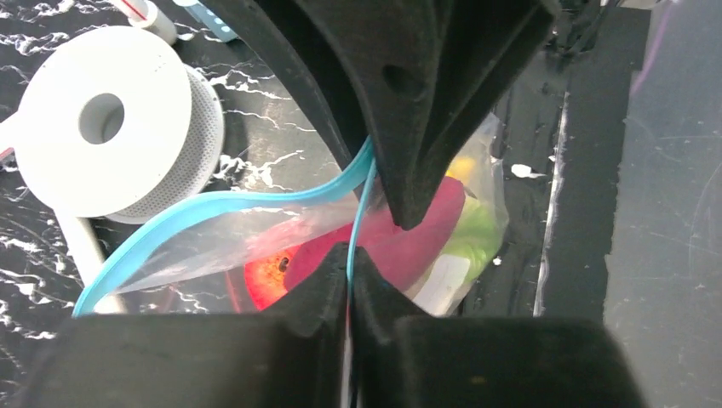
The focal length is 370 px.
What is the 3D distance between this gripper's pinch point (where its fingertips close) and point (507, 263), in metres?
0.244

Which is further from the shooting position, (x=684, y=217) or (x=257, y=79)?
(x=257, y=79)

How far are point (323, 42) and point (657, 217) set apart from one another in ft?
1.218

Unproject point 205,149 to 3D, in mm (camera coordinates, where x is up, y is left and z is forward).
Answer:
(64, 162, 398)

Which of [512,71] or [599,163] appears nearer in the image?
[512,71]

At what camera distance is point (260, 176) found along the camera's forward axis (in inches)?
15.59

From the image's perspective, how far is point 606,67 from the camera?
353mm

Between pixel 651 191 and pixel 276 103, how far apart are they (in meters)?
0.378

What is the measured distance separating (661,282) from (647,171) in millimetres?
100

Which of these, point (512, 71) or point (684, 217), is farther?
point (684, 217)

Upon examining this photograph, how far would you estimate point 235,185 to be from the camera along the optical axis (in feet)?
1.312

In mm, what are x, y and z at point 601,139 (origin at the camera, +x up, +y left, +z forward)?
(64, -233, 344)

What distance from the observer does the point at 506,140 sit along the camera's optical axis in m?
0.361

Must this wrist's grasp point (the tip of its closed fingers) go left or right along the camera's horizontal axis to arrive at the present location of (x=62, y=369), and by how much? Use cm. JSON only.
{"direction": "left", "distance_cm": 2.2}

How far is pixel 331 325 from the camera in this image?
71 millimetres

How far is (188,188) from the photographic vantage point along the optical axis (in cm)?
39.7

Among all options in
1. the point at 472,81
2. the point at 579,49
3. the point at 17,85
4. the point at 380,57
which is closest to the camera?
the point at 380,57

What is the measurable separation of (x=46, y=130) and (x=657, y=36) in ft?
2.013

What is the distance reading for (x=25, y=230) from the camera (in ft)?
1.430

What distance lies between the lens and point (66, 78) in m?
0.377

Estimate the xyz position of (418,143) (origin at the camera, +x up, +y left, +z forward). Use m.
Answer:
(0.016, -0.016, 0.090)

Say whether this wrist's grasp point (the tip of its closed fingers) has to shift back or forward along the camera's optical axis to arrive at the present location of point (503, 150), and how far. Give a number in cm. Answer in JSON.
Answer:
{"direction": "forward", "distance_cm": 21.0}

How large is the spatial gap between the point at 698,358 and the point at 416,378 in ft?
1.341

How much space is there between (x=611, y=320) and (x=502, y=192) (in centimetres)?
14.5

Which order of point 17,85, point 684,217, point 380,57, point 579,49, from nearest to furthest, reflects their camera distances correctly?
point 380,57 → point 684,217 → point 579,49 → point 17,85

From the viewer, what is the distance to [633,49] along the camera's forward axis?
351mm

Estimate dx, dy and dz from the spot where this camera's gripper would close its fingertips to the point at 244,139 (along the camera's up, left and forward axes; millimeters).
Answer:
(93, 119, 257)
